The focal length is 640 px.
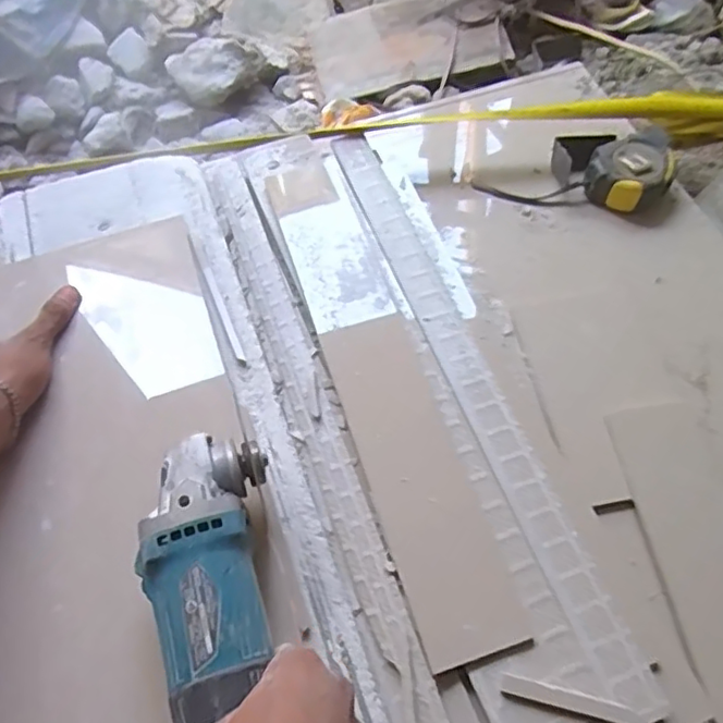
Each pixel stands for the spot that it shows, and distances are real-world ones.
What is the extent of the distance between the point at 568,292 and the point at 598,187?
129 mm

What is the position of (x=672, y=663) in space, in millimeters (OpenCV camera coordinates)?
(232, 226, 476)

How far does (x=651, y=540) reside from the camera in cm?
52.1

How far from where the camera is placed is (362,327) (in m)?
0.568

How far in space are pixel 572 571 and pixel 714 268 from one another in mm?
364

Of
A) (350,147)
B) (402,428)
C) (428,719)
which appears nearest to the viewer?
(428,719)

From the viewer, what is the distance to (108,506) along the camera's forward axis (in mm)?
472

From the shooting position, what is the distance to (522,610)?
0.452 meters

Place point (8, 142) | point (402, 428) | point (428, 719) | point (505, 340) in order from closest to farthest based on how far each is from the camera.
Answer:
1. point (428, 719)
2. point (402, 428)
3. point (505, 340)
4. point (8, 142)

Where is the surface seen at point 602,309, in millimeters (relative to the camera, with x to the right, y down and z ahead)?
(239, -51, 631)

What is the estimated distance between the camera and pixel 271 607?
0.430m

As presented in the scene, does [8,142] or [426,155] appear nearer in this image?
[426,155]

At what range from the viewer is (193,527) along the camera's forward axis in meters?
0.376

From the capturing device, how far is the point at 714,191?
71.3 centimetres

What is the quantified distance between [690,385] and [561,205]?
0.239m

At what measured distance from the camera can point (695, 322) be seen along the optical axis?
0.618 metres

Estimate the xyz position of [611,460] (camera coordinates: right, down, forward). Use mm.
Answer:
(217, 85, 553)

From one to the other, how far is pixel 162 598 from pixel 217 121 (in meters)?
0.733

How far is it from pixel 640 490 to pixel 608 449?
43mm

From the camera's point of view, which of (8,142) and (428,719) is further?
(8,142)

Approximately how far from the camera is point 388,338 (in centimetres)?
56.4

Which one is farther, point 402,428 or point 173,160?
point 173,160

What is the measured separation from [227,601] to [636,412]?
40.4cm
